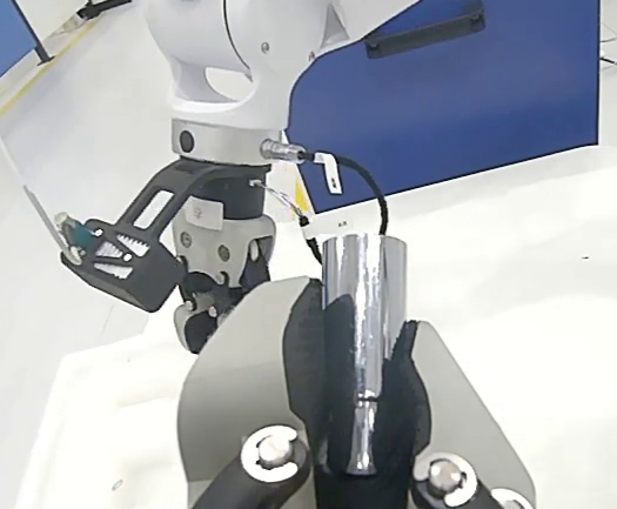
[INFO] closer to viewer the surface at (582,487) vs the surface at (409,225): The surface at (582,487).
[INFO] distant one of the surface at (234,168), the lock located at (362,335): The surface at (234,168).
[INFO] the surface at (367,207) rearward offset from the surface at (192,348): 294mm.
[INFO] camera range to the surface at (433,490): 84mm.
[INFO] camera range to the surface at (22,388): 1696mm.
